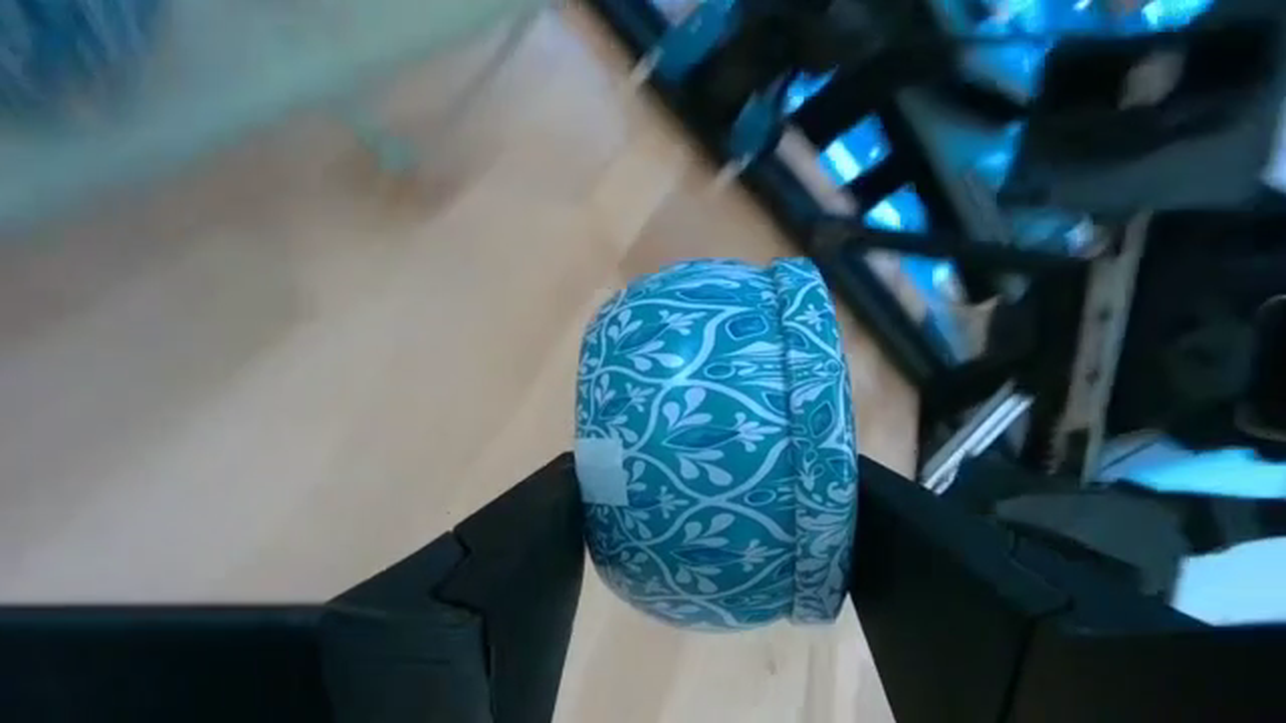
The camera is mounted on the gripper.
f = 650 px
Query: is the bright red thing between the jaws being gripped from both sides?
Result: It's gripped from both sides, but it's teal blue, not red.
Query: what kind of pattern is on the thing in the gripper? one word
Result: floral
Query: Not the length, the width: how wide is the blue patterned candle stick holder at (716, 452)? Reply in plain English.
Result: It measures about 3.8 cm.
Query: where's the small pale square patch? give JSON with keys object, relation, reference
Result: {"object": "pale square patch", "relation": "on", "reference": "object held in the gripper"}
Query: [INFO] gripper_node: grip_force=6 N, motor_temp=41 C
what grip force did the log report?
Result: 6 N
